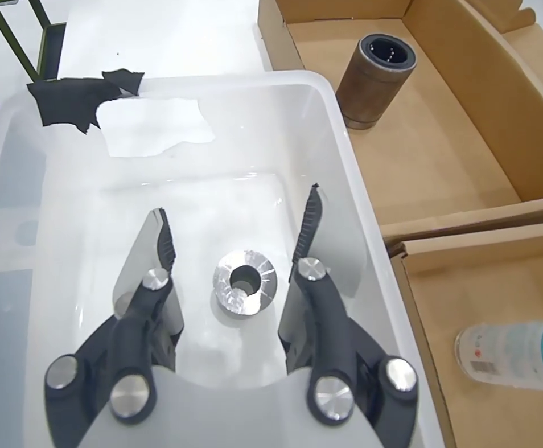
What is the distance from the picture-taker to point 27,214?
14.6cm

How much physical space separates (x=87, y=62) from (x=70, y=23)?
9.3 cm

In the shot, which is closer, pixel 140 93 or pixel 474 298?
pixel 140 93

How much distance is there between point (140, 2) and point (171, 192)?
0.306m

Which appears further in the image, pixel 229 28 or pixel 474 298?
pixel 229 28

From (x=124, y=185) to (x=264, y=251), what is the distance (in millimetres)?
135

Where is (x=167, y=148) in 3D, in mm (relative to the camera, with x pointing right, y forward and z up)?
(-80, 198, 57)

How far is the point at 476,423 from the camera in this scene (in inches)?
7.52

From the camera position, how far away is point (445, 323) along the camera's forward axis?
216 millimetres

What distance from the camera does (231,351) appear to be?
19.2cm

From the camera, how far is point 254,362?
0.191 meters

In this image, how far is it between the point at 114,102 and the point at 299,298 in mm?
152

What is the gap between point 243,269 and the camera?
0.532ft

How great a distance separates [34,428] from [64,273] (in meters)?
0.102

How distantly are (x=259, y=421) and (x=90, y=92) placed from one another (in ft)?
0.573

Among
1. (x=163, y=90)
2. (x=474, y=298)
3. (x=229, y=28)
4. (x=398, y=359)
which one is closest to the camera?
(x=398, y=359)

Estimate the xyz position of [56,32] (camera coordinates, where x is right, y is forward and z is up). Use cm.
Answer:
(-83.4, 89.1, 74.2)

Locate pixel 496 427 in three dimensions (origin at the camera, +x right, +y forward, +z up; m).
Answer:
(0.156, 0.191, -0.141)

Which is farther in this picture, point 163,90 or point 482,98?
point 482,98

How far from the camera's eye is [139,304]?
3.03 inches

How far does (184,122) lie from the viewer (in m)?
0.177

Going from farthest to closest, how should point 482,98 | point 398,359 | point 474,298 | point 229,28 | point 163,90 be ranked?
point 229,28
point 482,98
point 474,298
point 163,90
point 398,359

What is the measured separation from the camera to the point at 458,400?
0.642 feet
